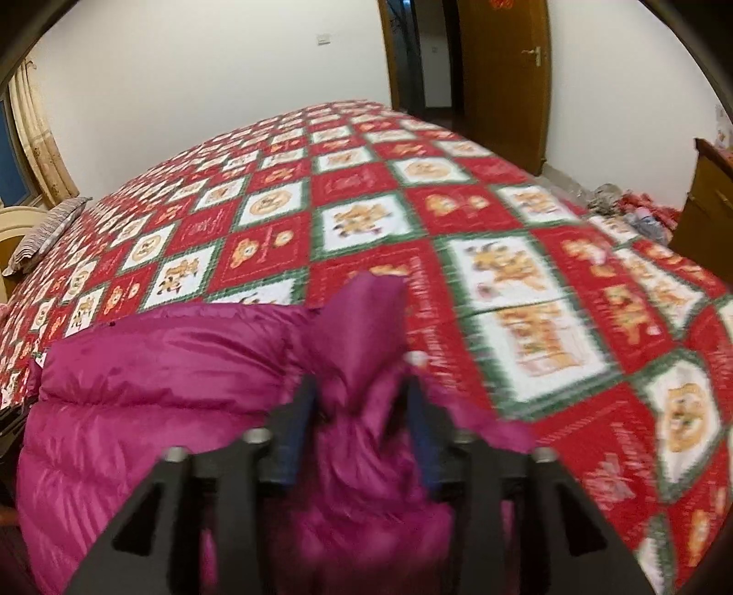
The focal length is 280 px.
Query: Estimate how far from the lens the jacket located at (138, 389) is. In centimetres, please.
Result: 11.3 centimetres.
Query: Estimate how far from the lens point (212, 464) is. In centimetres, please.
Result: 6.4 centimetres.
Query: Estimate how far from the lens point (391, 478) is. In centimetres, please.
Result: 9.4 centimetres.
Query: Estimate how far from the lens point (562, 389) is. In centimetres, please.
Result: 11.7 centimetres.
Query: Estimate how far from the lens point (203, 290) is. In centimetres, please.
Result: 21.7 centimetres.
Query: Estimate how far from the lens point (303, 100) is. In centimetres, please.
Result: 136.1 centimetres.
